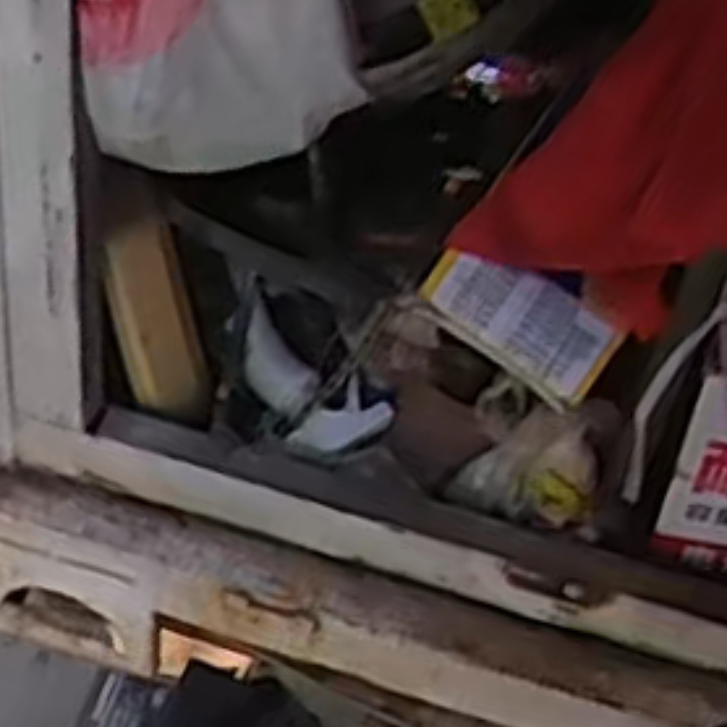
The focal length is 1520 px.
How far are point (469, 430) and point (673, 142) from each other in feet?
1.02

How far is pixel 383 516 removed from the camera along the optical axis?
112.1 cm

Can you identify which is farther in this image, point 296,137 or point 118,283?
point 118,283

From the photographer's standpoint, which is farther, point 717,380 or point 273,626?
point 273,626

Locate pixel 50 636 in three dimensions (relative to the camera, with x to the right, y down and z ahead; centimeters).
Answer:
(-25.9, 22.7, 124.4)

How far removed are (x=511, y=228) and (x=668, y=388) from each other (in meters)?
0.16

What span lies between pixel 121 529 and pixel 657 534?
404 millimetres

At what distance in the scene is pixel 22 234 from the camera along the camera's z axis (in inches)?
40.49

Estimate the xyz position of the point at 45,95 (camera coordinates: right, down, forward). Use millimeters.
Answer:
(-199, -168, 956)

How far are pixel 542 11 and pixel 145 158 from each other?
1.067 ft

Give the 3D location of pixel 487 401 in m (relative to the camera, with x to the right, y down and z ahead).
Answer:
(0.089, 0.028, 1.099)

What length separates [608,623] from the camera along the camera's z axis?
1.11m

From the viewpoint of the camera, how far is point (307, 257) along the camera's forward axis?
117.7 cm

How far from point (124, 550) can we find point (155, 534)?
0.087 feet

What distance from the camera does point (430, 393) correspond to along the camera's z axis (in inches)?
45.21

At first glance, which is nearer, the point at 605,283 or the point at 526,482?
the point at 605,283

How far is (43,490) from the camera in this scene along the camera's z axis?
117.1 cm

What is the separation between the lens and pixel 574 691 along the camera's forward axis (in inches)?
43.20

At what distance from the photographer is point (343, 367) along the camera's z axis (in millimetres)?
1179

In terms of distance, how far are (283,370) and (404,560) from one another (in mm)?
192

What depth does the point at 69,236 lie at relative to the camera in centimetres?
101.8
